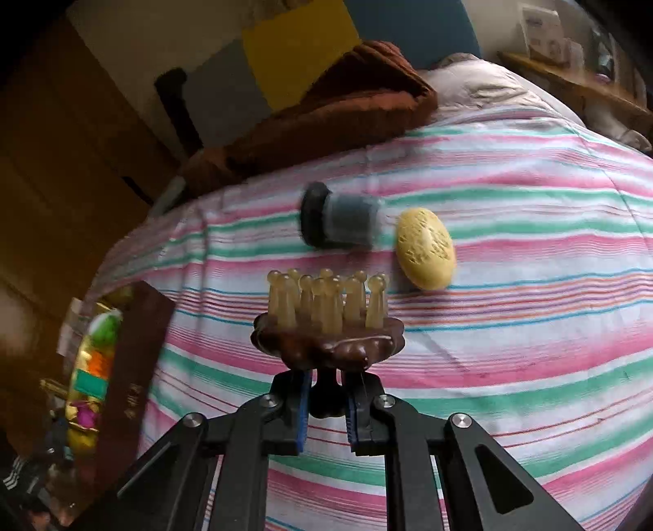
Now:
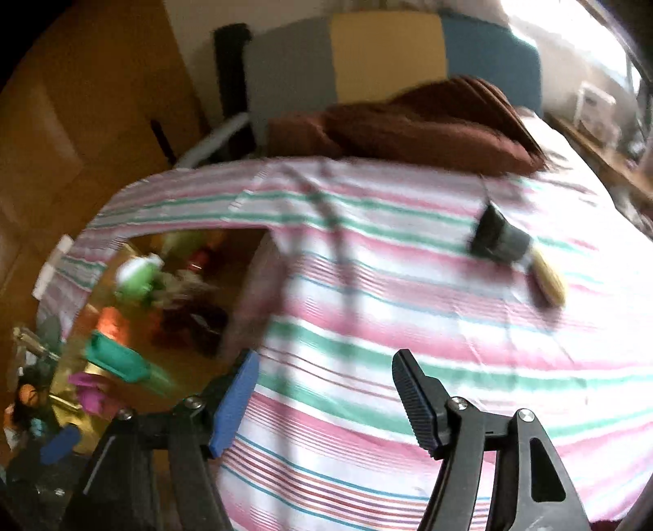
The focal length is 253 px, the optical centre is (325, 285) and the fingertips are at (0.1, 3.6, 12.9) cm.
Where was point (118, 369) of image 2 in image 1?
[100, 395]
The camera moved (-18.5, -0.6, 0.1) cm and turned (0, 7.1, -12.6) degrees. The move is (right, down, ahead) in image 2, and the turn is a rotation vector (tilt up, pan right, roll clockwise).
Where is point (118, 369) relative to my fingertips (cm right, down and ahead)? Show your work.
Same point in image 1: (100, 395)
Lens distortion: too large to triangulate
Depth ~ 17.5 cm
Right of the camera ~ -20.4 cm
Down from the camera ~ 8.3 cm
Offset = (right, down, depth) - fingertips = (-20.4, 8.3, 17.5) - (0.1, 3.6, 12.9) = (-20.5, 4.7, 4.6) cm
Is that point where the fingertips would close? no
